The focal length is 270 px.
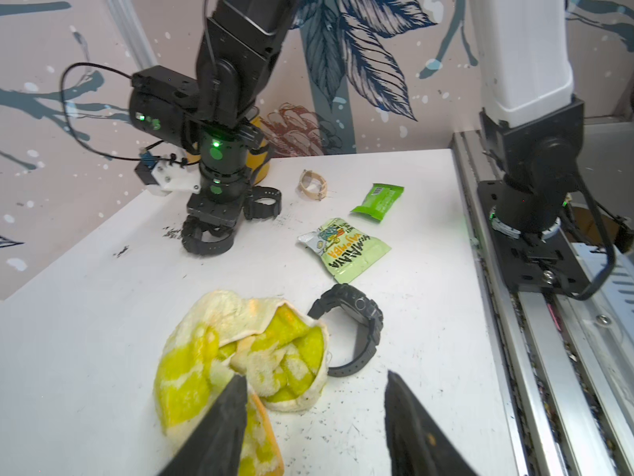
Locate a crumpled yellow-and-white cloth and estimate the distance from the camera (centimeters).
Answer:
[238, 350], 21.1 centimeters

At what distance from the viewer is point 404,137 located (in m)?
0.62

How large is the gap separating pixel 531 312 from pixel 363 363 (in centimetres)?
17.5

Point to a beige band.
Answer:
(312, 191)

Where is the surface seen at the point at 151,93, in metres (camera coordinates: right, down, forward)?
(-0.177, -0.145, 0.278)

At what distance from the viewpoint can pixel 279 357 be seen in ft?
0.76

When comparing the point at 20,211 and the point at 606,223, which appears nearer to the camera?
the point at 606,223

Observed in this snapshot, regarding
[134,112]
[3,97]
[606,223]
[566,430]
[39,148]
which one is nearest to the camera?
[566,430]

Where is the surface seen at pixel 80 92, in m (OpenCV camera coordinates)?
(-0.508, -0.292, 0.558)

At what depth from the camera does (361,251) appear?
1.189 feet

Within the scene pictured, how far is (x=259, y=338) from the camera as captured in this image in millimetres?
219

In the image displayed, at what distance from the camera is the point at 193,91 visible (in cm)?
28.4

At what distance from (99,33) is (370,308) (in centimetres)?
80.0

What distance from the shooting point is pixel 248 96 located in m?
0.26

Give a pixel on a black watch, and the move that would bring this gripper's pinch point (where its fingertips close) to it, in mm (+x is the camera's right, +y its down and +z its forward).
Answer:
[355, 326], offset (43, 40, 195)

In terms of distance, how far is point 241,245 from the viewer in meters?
0.43

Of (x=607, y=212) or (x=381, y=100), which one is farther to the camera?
(x=381, y=100)

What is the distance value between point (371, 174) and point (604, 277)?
34.8 cm

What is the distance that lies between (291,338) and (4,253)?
575mm

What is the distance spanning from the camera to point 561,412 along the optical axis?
209mm
